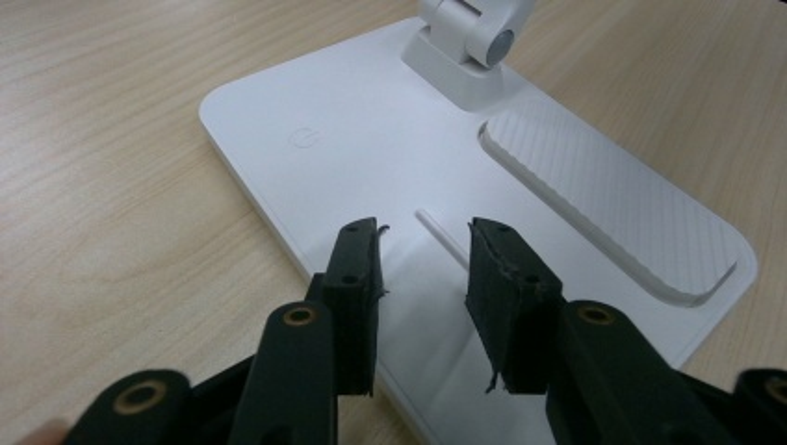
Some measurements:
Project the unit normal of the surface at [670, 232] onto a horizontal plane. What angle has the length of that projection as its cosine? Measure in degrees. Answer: 89
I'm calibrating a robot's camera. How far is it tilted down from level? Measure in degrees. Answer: 54
